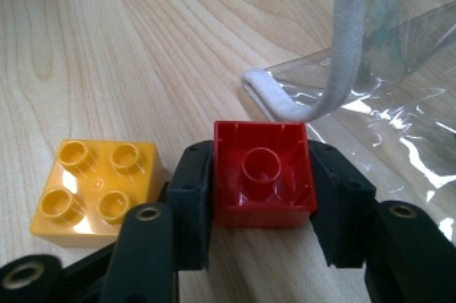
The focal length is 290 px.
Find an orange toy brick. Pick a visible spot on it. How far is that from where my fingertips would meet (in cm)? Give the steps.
Where the fingertips would meet: at (257, 160), depth ≈ 11.2 cm
Orange toy brick: at (105, 180), depth ≈ 9.0 cm
Ahead = object depth - fingertip depth = 9.0 - 11.2 = -2.2 cm
Right of the fingertips ≈ -4.9 cm
Down from the fingertips ≈ 0.5 cm
Total distance = √(ahead² + right² + down²) = √((-2.2)² + (-4.9)² + 0.5²) = 5.4 cm
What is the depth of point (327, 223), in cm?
7.4
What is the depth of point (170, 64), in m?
0.143
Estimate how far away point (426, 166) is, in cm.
12.2
